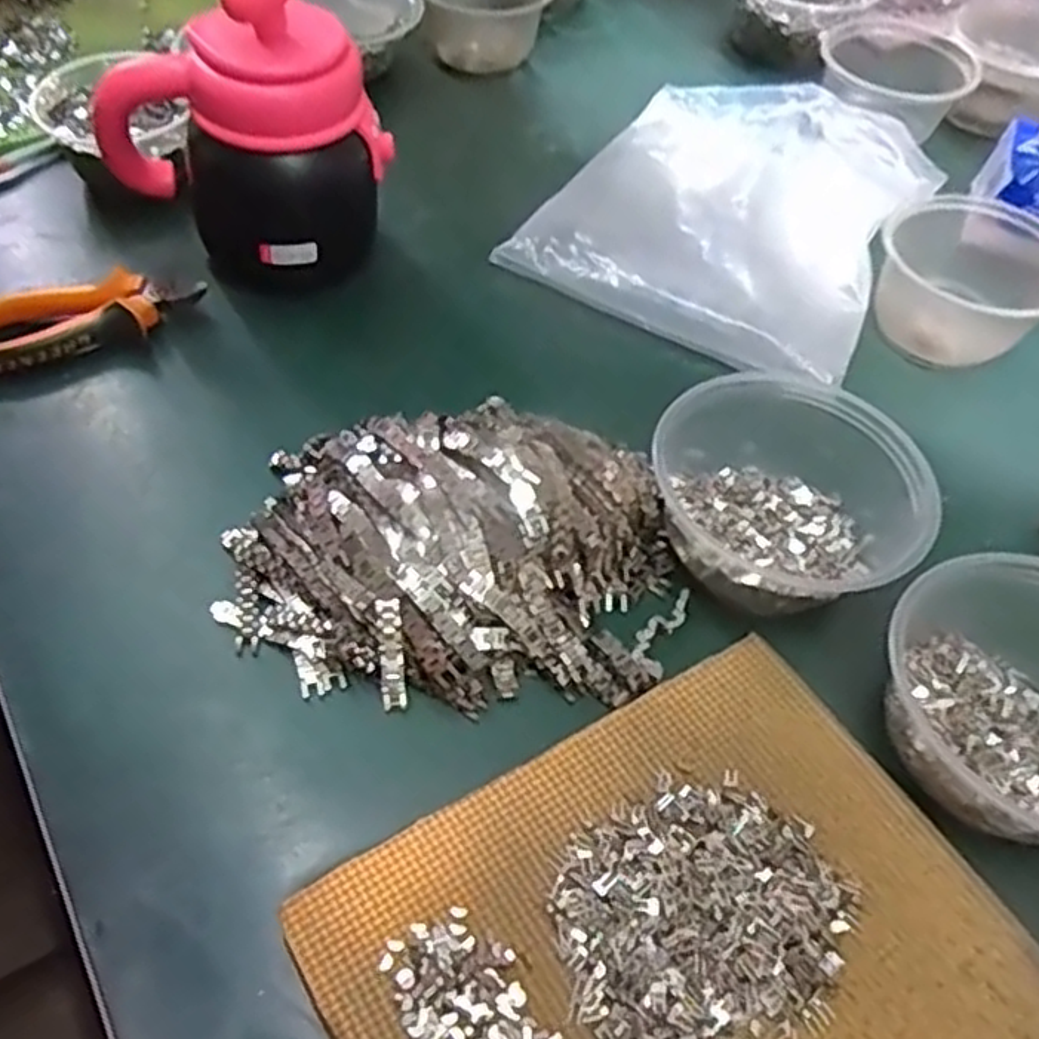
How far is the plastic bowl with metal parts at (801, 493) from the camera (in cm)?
47.4
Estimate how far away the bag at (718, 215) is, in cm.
63.9
